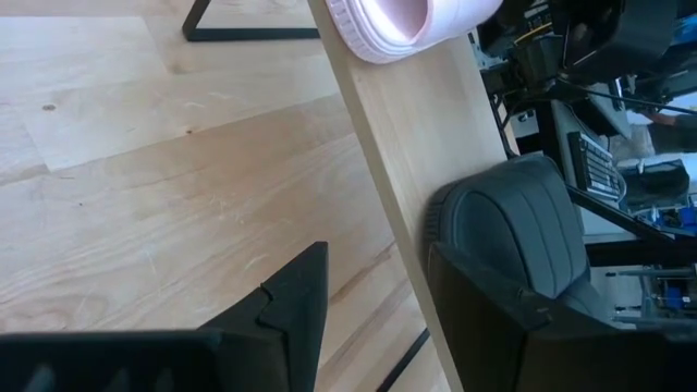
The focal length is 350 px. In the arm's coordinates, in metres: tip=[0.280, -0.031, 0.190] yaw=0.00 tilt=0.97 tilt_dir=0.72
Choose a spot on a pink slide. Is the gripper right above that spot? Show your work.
Pink slide: at (388, 28)
Going straight down, the gripper lands at: (156, 272)
Gap right in the picture ≈ 0.048 m
Gap up in the picture ≈ 0.128 m
Picture right, in the arm's axes = (cos(yaw), sin(yaw)) = (cos(0.00), sin(0.00)) = (1.000, 0.000)
Picture up, in the arm's axes = (-sin(yaw), cos(yaw)) = (0.000, 1.000)
Move = gap right · picture right + gap up · picture up = 0.048 · (1.000, 0.000) + 0.128 · (0.000, 1.000) = (0.048, 0.128) m
Target = tip + move = (0.280, -0.031) + (0.048, 0.128) = (0.328, 0.097) m
Length of the move = √(0.048² + 0.128²) = 0.137 m
Lined up (within 0.02 m)? 0.137 ≥ 0.02, so no
